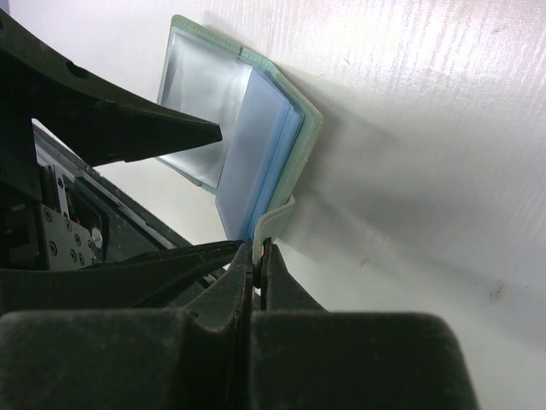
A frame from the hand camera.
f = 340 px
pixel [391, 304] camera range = 17.7 cm.
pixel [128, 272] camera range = 12.4 cm.
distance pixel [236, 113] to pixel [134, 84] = 15.1 cm.
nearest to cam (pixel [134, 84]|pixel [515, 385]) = Pixel [515, 385].
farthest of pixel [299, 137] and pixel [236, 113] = Pixel [236, 113].
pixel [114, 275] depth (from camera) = 11.9 cm.
